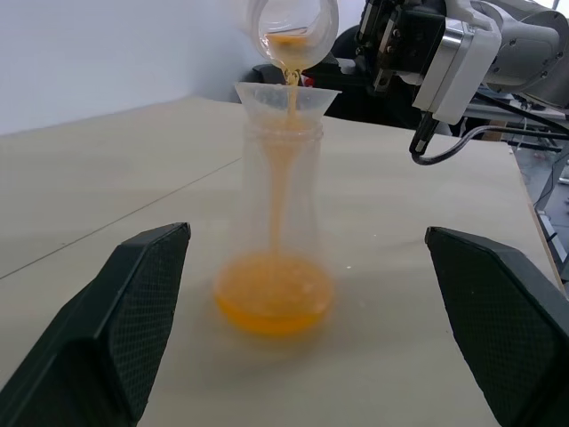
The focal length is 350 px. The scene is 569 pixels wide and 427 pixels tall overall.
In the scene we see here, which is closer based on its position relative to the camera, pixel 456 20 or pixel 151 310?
pixel 151 310

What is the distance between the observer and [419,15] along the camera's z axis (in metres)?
0.19

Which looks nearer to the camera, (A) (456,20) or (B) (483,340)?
(B) (483,340)

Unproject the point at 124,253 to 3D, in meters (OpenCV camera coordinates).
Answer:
(-0.033, 0.008, 0.072)

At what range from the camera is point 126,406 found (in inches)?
2.50

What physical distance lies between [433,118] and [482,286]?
0.541ft

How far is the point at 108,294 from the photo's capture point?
0.06 m

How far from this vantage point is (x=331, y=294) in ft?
0.84

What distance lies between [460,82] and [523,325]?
0.17 meters

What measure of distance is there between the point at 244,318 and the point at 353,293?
84mm

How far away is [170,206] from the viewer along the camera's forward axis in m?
0.38

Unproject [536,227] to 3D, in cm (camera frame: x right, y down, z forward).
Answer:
(28.4, 1.4, 38.7)

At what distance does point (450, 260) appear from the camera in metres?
0.09

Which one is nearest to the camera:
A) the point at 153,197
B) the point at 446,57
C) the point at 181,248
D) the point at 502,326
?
the point at 502,326

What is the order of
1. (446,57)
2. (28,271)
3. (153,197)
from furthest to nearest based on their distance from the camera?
(153,197) > (28,271) > (446,57)

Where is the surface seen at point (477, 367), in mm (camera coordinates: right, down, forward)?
(42, 33, 75)

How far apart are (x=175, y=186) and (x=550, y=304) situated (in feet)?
1.34

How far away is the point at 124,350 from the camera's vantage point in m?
0.06

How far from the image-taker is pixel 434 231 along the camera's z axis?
0.10 metres

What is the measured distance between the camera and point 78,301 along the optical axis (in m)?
0.06

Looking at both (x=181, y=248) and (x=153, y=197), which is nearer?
(x=181, y=248)

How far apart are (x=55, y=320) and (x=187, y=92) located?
85.0cm

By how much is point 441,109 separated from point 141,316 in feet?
0.65
